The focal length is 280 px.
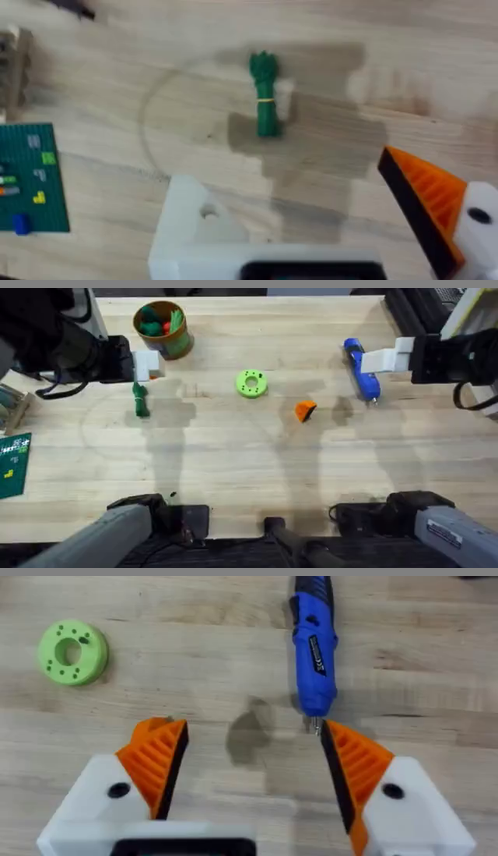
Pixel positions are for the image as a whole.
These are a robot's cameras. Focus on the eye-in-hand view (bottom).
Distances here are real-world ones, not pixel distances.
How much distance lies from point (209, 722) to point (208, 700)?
3.0 centimetres

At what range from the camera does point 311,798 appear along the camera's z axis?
382 millimetres

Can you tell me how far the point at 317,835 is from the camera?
38.2 centimetres

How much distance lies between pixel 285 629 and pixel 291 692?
0.277ft

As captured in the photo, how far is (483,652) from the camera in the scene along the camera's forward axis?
370 millimetres

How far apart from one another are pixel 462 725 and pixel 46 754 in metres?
0.571

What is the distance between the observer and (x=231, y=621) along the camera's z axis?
38.8cm

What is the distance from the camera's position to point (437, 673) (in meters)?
0.373

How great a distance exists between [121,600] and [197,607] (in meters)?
0.107

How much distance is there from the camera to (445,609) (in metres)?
0.372

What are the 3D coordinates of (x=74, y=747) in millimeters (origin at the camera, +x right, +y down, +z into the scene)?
(-251, 49, 402)

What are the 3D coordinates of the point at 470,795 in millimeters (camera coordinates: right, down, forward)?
(285, 108, 370)

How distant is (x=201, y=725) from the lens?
39.1 cm

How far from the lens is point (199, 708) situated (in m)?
0.391
